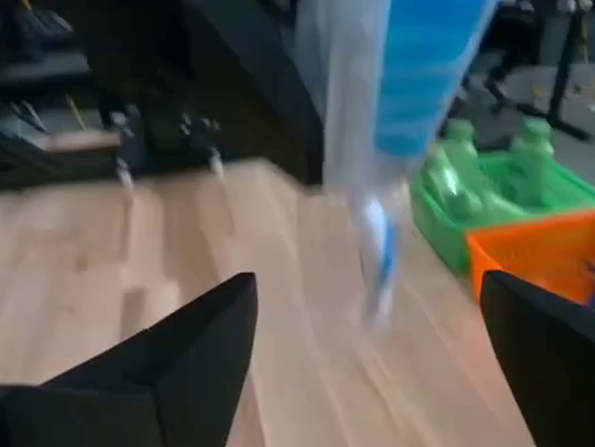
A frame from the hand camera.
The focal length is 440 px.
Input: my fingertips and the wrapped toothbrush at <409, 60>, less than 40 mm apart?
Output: no
